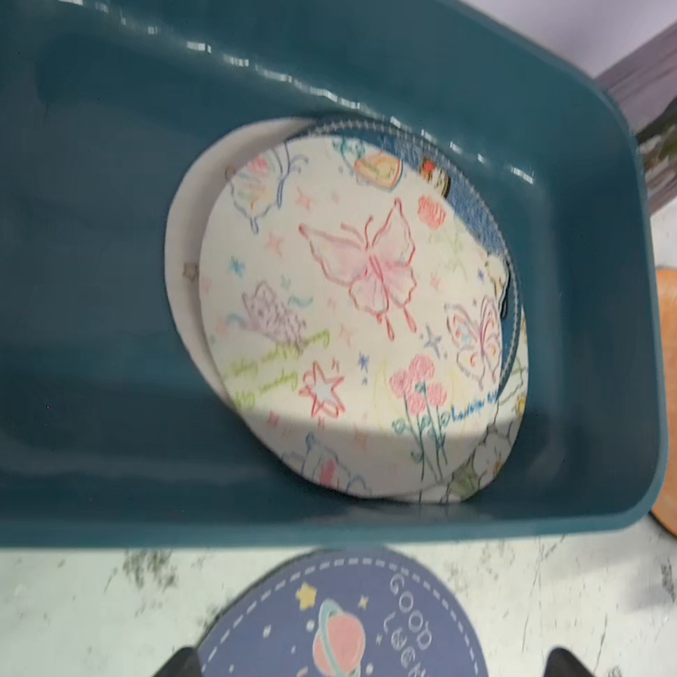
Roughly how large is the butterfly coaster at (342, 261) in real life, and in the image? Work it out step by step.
Real span ≈ 18.0 cm
Edge pixels: (327, 137), (372, 496)
Span in the image = √((372 − 327)² + (496 − 137)²) = 362 px
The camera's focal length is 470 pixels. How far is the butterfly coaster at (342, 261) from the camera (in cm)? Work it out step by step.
Depth = focal length × real span / span in the image = 470 × 18.0 / 362 = 23.4 cm
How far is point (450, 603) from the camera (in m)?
0.265
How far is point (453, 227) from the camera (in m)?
0.282
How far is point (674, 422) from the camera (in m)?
0.370
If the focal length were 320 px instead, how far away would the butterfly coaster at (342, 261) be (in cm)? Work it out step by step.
Depth = focal length × real span / span in the image = 320 × 18.0 / 362 = 15.9 cm
